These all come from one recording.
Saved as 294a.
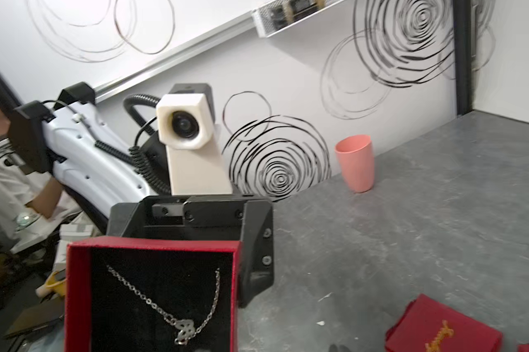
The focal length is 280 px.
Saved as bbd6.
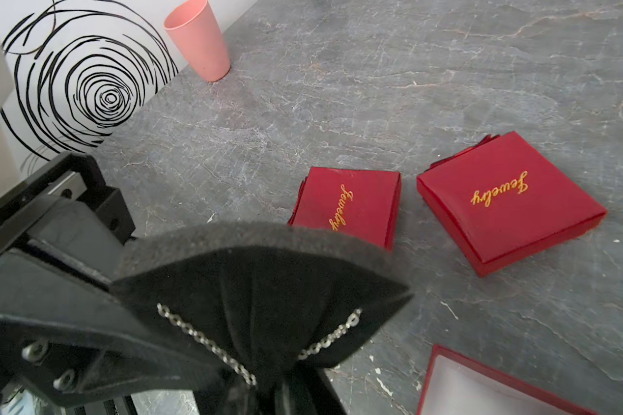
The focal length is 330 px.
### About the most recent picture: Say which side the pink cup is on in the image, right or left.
left

